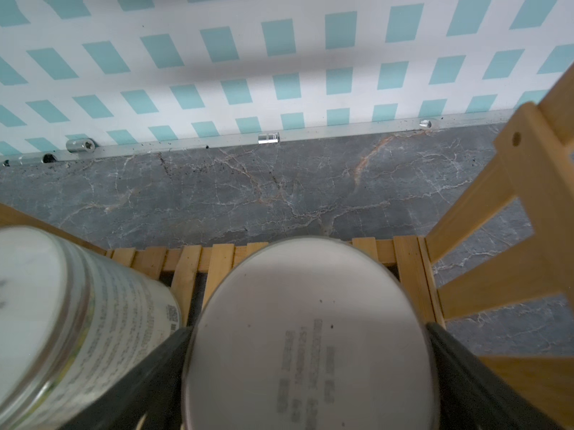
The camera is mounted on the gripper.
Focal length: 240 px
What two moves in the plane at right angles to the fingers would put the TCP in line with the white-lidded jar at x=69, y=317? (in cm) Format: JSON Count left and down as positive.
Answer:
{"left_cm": 10.4, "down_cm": -0.2}
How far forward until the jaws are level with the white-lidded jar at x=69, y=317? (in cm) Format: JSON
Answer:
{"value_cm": 1.0}
